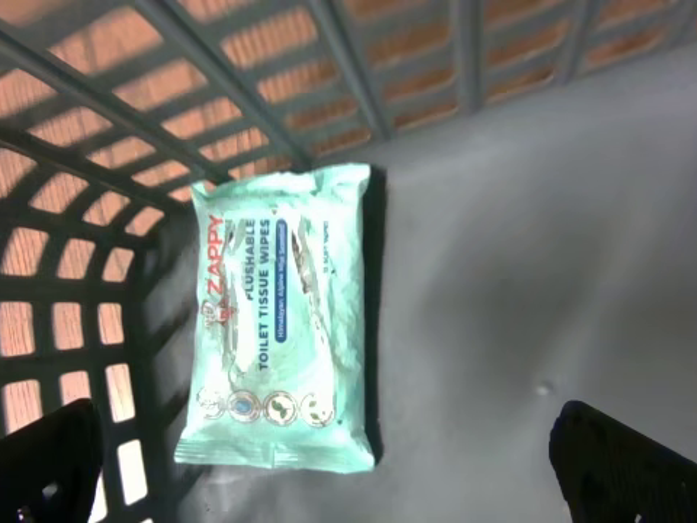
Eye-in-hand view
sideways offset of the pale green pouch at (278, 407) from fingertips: left: 0.7 inches
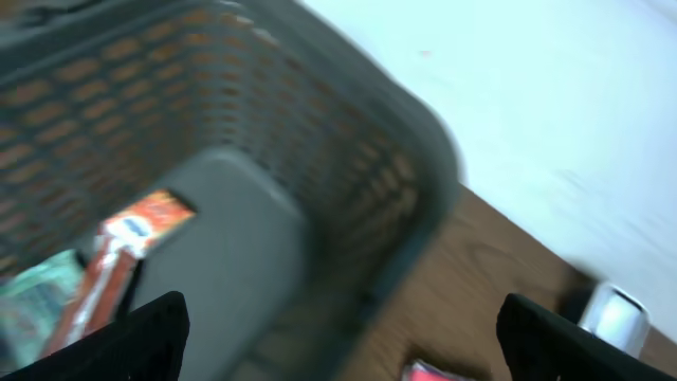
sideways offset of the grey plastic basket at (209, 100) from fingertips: left: 6.0 inches
